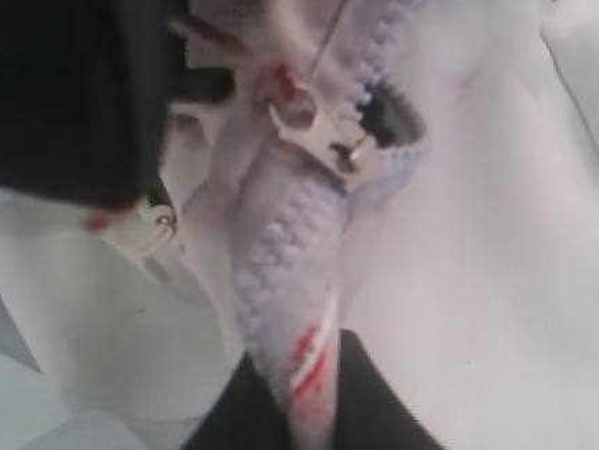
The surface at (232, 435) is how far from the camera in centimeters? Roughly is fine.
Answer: Estimated at 8 cm.
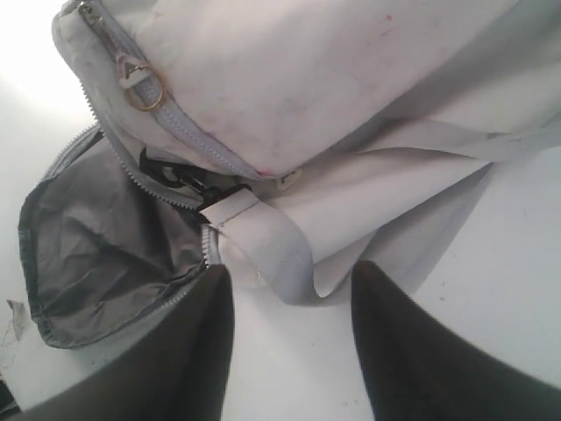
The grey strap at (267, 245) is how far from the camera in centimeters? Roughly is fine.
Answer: Estimated at 26 cm.
